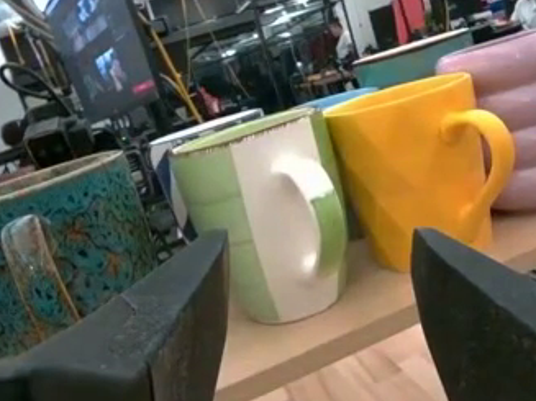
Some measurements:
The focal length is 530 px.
How far apart are the jaw tips and the green mug at (x=256, y=172)? Tell me briefly.
Something like 14.8 centimeters.
My fingers vs the lilac mug at (x=530, y=87): how far apart, left to right? Tell me briefly.
Maybe 13.7 centimeters to the right.
What's the range from the camera to the lilac mug at (x=530, y=87)? Tell me briefly.
Estimated at 30.8 centimeters.
